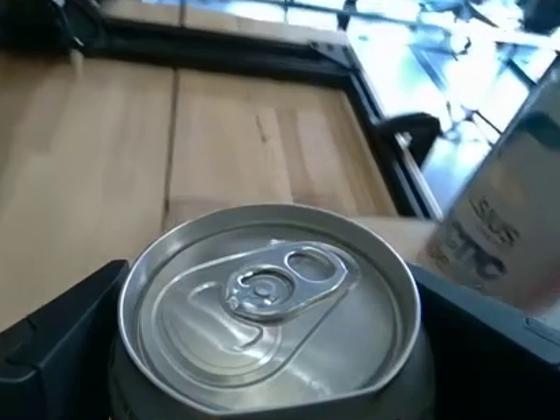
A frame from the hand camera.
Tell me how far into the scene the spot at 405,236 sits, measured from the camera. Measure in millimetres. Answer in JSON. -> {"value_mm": 314}
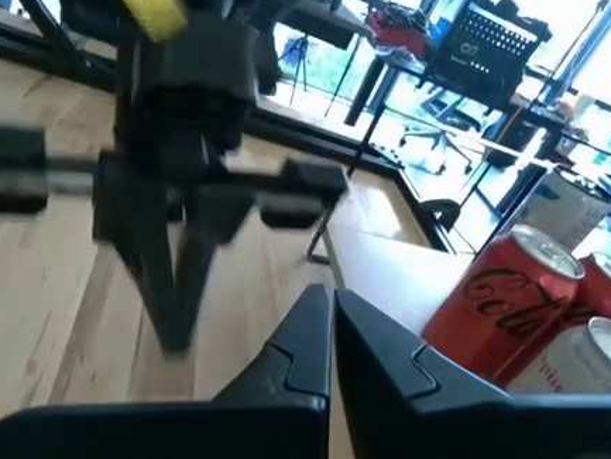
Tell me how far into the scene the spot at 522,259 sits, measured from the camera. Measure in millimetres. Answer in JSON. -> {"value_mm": 304}
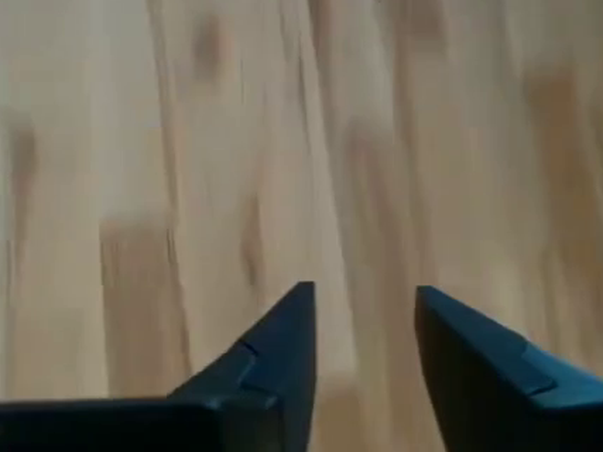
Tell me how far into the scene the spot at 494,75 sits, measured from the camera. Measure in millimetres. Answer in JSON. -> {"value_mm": 291}
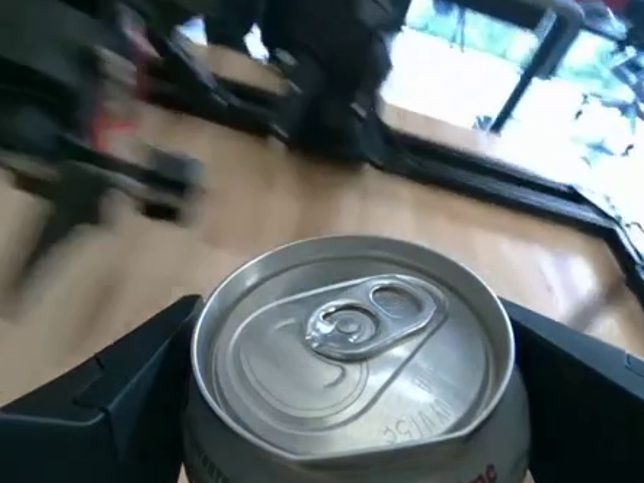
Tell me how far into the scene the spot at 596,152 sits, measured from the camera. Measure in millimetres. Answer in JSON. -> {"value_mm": 3060}
